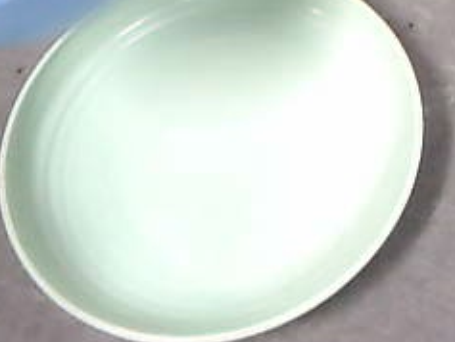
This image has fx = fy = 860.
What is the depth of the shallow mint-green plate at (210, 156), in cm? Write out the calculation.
Actual span ≈ 19.5 cm
Edge pixels: (37, 281), (387, 27)
Span in pixels = √((387 − 37)² + (281 − 27)²) = 432 px
Depth = focal length × actual span / span in pixels = 860 × 19.5 / 432 = 38.8 cm
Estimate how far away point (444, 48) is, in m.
0.425
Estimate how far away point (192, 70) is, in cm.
44.2
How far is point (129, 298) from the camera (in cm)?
38.1
